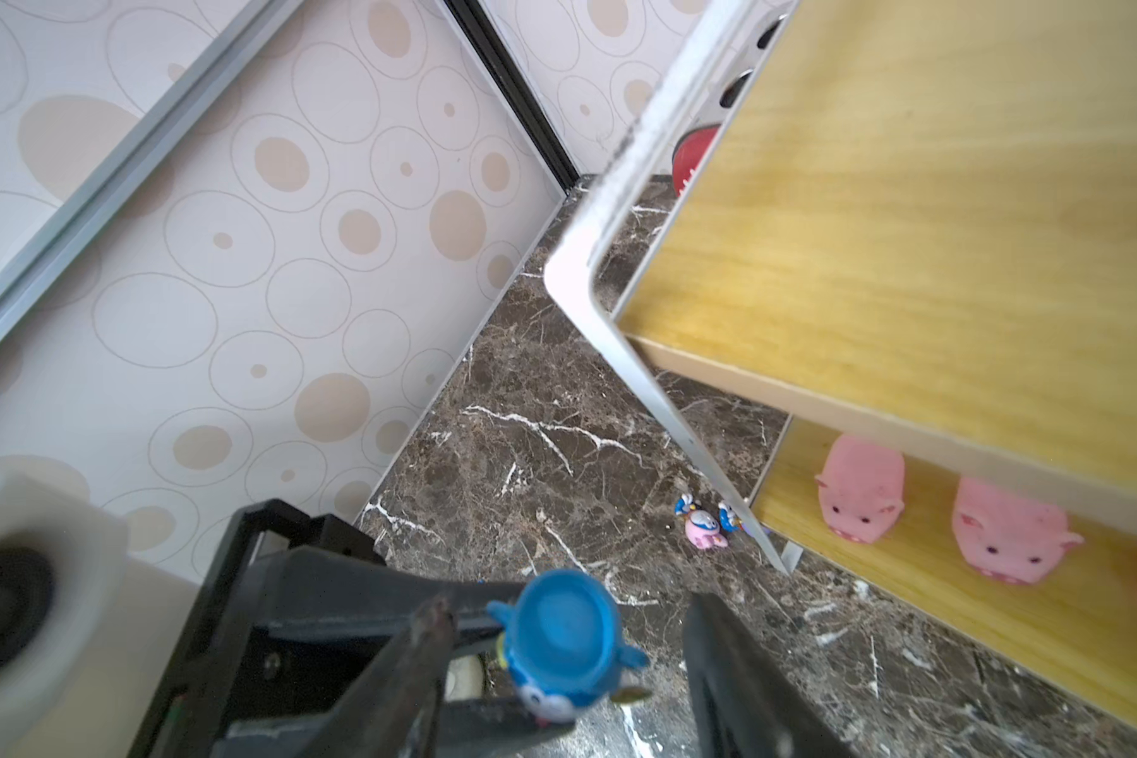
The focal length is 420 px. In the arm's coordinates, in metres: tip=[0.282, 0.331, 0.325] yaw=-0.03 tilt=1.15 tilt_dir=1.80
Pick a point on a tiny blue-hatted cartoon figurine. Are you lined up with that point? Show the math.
Tiny blue-hatted cartoon figurine: at (566, 645)
Spot straight below the gripper: (572, 617)
Gap right in the picture ≈ -0.001 m
Gap up in the picture ≈ -0.006 m
Picture right, in the arm's axes = (cos(yaw), sin(yaw)) = (cos(-0.03), sin(-0.03)) = (1.000, -0.030)
Picture up, in the arm's axes = (-sin(yaw), cos(yaw)) = (0.030, 1.000)
Move = gap right * picture right + gap up * picture up = -0.001 * (1.000, -0.030) + (-0.006) * (0.030, 1.000) = (-0.001, -0.006) m
Goal = tip + move = (0.282, 0.331) + (-0.001, -0.006) = (0.281, 0.325) m
Distance to move = sqrt((-0.001)^2 + (-0.006)^2) = 0.006 m
Lined up (within 0.02 m)? 0.006 < 0.02, so yes
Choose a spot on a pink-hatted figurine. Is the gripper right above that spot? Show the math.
Pink-hatted figurine: at (702, 532)
Spot straight below the gripper: (572, 617)
Gap right in the picture ≈ -0.032 m, after correcting for the viewing angle (in raw pixels, the point is right of the landing spot)
Gap up in the picture ≈ 0.094 m
Picture right, in the arm's axes = (cos(yaw), sin(yaw)) = (cos(-0.03), sin(-0.03)) = (1.000, -0.030)
Picture up, in the arm's axes = (-sin(yaw), cos(yaw)) = (0.030, 1.000)
Move = gap right * picture right + gap up * picture up = -0.032 * (1.000, -0.030) + 0.094 * (0.030, 1.000) = (-0.029, 0.095) m
Goal = tip + move = (0.282, 0.331) + (-0.029, 0.095) = (0.253, 0.426) m
Distance to move = sqrt((-0.029)^2 + 0.095^2) = 0.099 m
Lined up (within 0.02 m)? 0.099 >= 0.02, so no
